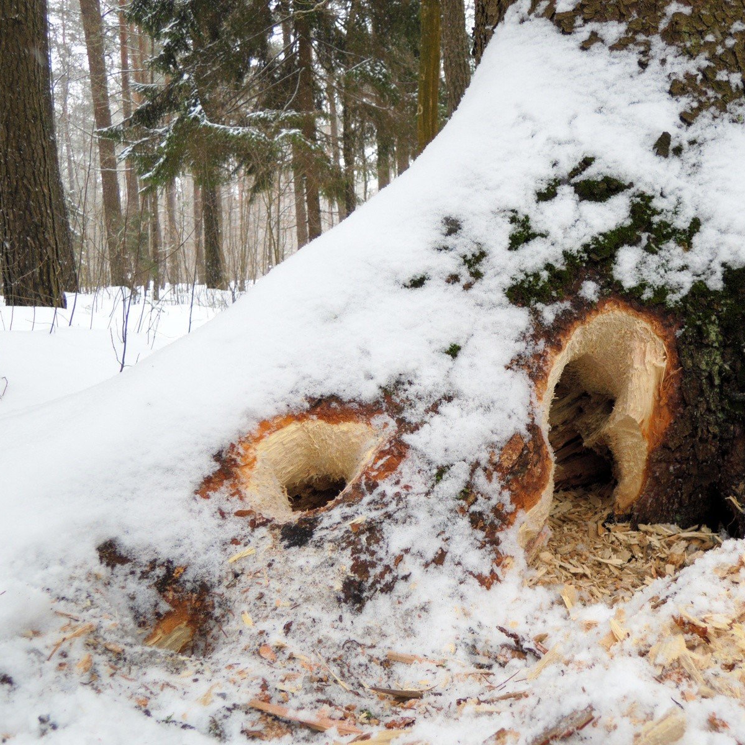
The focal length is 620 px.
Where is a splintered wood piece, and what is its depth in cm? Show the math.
Position in the image: (306, 718)
Opposite edges: (249, 703), (363, 733)
Size in pixels = √((363 - 249)² + (733 - 703)²) = 118 px
Physical size ≈ 9.5 cm
Distance = focal length × physical size / size in pixels = 620 × 9.5 / 118 = 49.9 cm
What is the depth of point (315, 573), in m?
0.59
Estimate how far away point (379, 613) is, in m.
0.59
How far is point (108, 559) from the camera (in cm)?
55.7
